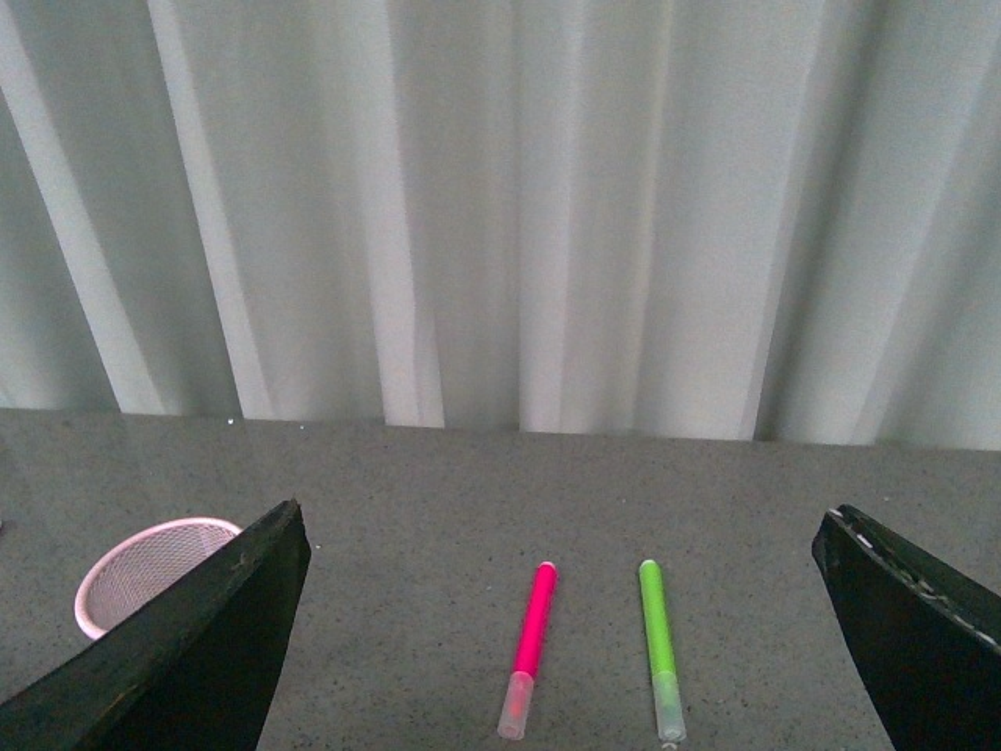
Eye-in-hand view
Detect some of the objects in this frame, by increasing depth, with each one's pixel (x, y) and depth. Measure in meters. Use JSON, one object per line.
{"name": "pink basket", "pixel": [144, 565], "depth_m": 0.360}
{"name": "pink marker", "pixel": [513, 717], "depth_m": 0.366}
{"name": "green marker", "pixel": [667, 695], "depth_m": 0.375}

